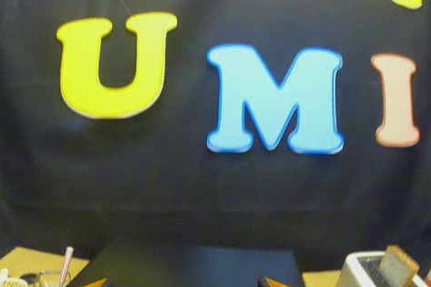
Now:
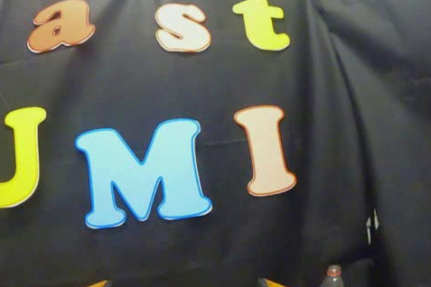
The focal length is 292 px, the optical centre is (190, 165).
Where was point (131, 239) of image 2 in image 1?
[252, 169]
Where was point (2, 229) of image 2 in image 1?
[104, 144]
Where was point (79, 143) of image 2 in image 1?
[212, 56]
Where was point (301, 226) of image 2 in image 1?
[411, 186]
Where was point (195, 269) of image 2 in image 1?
[311, 212]
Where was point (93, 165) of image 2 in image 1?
[225, 81]
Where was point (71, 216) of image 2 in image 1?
[191, 134]
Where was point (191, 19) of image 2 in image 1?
out of view
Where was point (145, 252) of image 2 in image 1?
[264, 186]
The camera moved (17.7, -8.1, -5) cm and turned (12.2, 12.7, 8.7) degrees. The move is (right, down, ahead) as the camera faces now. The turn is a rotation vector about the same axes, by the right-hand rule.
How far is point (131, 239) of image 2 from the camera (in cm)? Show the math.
Match in image 1: (252, 169)
Lens distortion: too large to triangulate
Depth ≈ 75.7 cm
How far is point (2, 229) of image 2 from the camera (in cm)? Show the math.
Match in image 1: (104, 144)
Lens distortion: too large to triangulate
Depth ≈ 68.2 cm
